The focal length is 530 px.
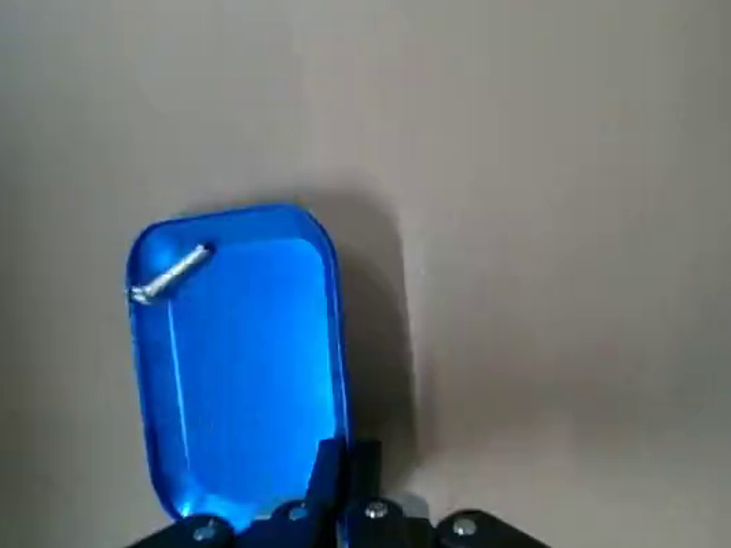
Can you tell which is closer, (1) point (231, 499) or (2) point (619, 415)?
(2) point (619, 415)

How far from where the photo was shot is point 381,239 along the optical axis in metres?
0.164

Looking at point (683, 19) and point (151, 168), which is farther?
point (151, 168)

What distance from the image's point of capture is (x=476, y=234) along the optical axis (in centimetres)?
15.4

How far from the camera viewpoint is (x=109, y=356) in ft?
0.678

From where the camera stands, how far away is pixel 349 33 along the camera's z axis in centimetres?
16.3

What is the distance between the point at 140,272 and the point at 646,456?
0.165 metres

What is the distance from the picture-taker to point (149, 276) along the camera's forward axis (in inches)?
7.13

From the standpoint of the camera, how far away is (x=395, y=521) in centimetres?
10.5

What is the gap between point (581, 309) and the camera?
0.476 feet

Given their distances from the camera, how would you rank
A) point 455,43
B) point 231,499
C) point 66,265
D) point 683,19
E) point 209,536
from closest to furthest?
point 209,536
point 683,19
point 455,43
point 231,499
point 66,265

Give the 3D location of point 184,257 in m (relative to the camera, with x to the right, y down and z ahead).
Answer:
(-0.059, -0.005, 0.177)

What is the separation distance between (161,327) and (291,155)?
0.239 ft

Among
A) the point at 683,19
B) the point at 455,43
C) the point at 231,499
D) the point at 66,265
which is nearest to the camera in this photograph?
the point at 683,19

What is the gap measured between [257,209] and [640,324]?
0.115 metres

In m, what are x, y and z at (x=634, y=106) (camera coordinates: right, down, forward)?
(0.070, -0.044, 0.137)

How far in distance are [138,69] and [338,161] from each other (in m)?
0.085

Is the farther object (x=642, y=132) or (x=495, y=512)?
(x=495, y=512)

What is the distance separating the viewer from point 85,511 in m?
0.218

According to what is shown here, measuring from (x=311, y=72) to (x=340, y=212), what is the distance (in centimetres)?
4.5

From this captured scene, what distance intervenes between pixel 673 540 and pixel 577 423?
40 mm

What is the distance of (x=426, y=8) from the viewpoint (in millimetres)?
154

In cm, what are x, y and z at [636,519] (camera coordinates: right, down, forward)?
(7.6, 6.9, 14.4)
